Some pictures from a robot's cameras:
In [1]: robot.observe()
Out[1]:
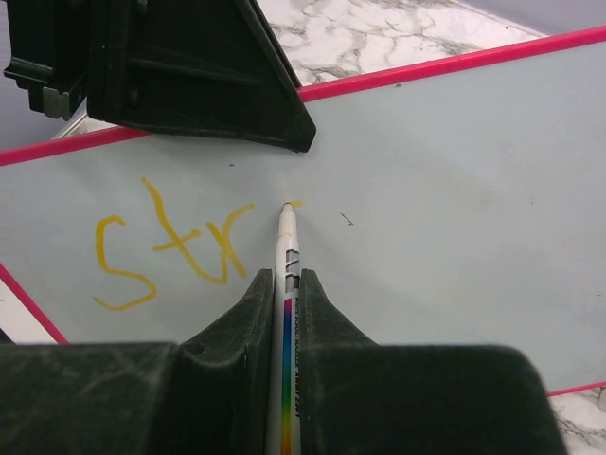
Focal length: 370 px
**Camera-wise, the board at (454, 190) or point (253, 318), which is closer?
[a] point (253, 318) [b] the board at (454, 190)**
a

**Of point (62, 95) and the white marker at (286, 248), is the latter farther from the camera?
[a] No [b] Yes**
b

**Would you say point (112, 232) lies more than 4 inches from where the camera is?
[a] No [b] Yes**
b

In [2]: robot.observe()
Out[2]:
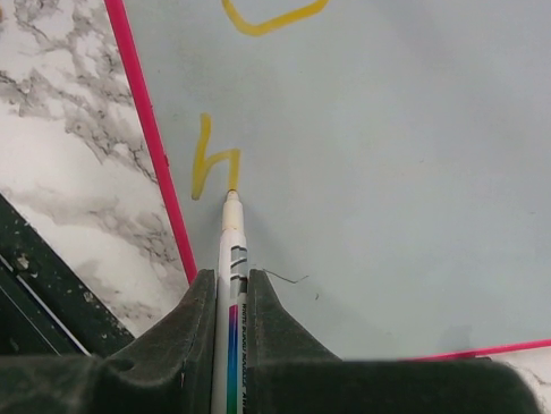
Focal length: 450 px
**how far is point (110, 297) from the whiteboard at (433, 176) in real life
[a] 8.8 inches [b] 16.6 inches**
a

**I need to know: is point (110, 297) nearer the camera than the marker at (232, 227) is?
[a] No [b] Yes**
a

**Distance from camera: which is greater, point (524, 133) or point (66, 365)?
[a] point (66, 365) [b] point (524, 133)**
b

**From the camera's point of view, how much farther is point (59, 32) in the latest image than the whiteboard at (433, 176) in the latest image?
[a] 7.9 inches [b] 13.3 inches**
a

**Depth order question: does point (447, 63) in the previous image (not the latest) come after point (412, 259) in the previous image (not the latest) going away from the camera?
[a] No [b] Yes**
a

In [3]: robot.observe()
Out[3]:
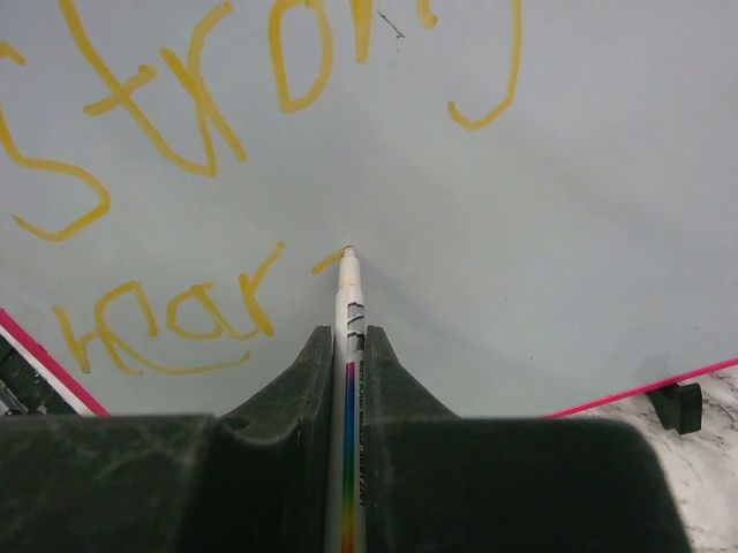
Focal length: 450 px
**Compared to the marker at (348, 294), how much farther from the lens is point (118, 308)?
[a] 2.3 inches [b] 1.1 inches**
b

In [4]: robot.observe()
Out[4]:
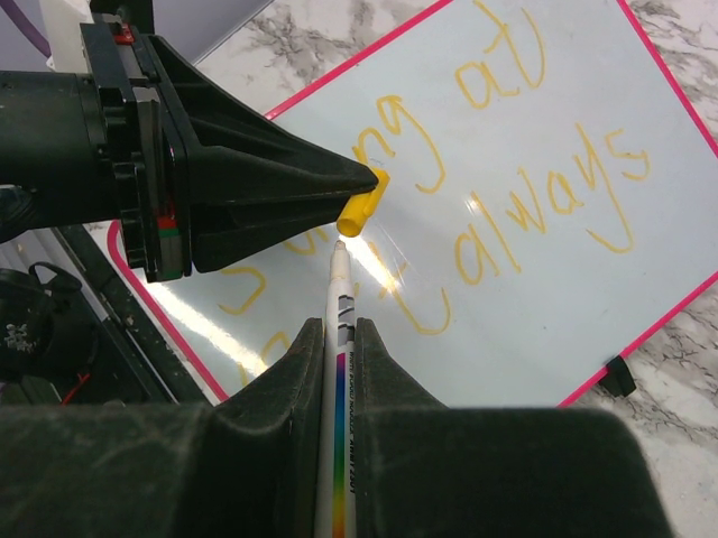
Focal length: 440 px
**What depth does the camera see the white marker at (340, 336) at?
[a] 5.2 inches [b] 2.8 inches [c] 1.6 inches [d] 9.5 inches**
a

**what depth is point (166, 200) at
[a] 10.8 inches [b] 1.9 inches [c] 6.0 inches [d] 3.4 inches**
c

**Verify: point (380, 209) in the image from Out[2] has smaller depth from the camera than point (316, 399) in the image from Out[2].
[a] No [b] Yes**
a

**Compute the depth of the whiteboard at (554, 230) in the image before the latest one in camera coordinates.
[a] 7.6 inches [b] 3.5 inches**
a

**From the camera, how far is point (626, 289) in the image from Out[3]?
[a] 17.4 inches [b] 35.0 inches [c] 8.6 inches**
c

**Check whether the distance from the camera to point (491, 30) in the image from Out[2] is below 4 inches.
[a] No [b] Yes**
a

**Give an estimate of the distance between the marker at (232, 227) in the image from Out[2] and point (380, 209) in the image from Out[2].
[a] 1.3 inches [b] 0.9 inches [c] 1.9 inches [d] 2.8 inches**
d

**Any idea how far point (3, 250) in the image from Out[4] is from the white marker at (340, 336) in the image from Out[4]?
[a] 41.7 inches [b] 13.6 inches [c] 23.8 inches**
c

